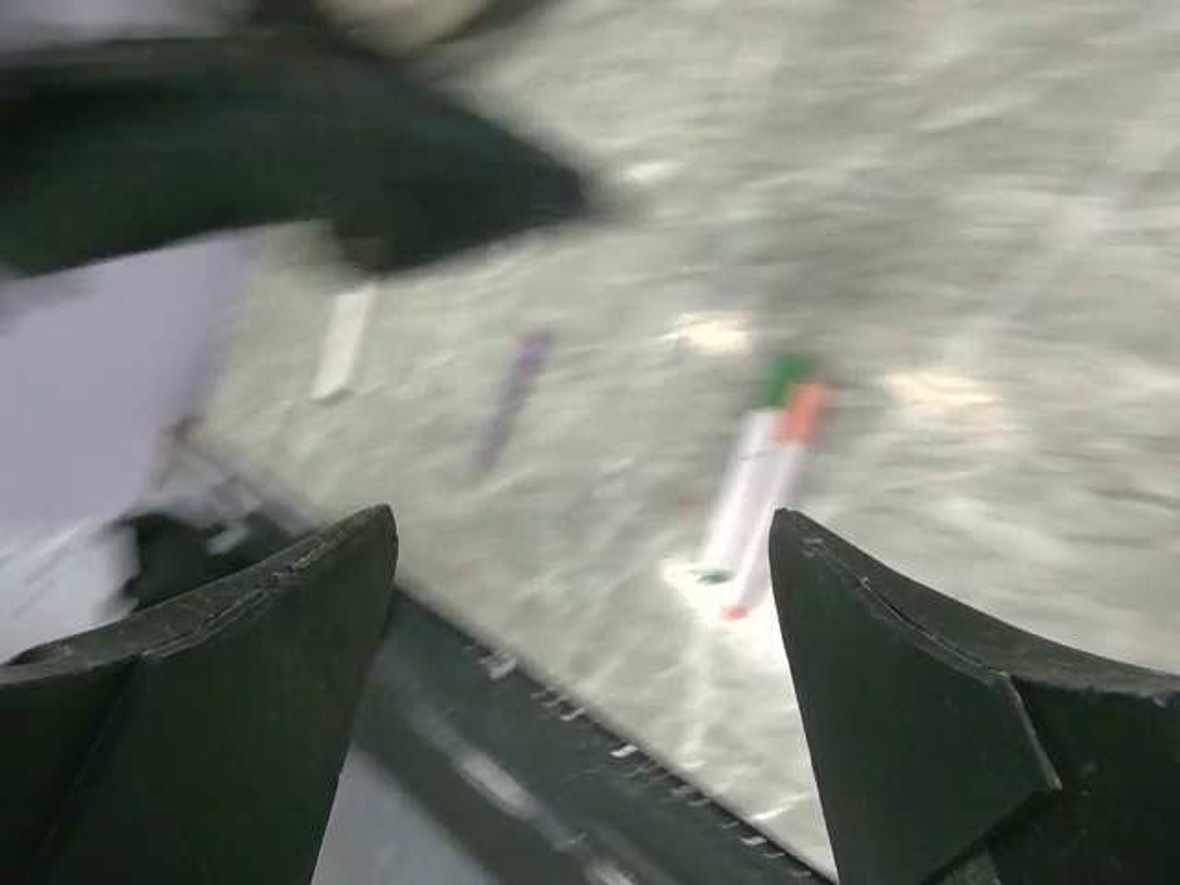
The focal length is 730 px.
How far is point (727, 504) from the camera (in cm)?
37.3
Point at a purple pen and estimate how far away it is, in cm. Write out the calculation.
Location: (535, 349)
Edges: (474, 476), (541, 332)
Span in pixels = sqrt((541 - 474)^2 + (476 - 332)^2) = 159 px
Physical span: about 10.5 cm
Depth = focal length * physical span / span in pixels = 730 * 10.5 / 159 = 48.2 cm
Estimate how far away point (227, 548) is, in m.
0.53
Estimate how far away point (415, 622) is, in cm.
49.3
